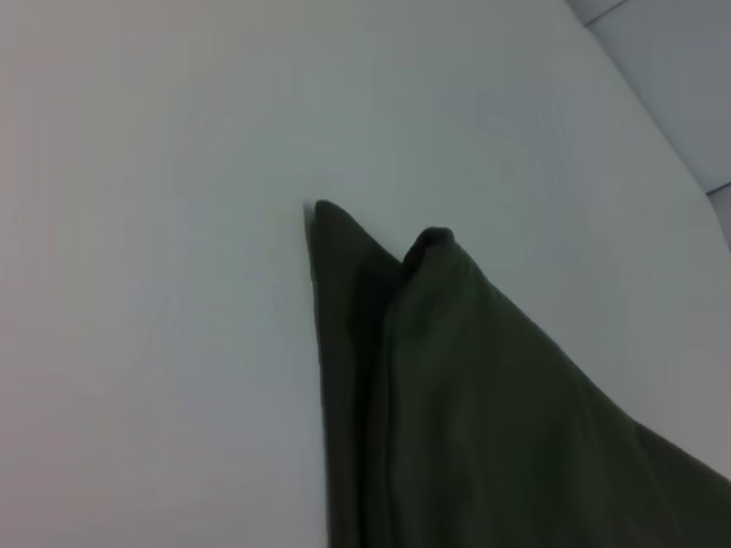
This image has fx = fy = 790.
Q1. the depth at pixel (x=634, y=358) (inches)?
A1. 22.3 in.

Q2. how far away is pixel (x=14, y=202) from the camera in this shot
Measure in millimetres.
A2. The depth is 195 mm.

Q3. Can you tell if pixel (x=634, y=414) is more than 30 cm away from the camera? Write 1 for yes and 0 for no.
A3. 1

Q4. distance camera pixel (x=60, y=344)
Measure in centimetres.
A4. Around 18.8 cm.

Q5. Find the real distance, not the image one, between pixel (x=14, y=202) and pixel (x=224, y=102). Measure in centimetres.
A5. I'd say 11.2 cm.

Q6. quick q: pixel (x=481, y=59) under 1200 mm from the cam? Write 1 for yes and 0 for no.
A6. 1

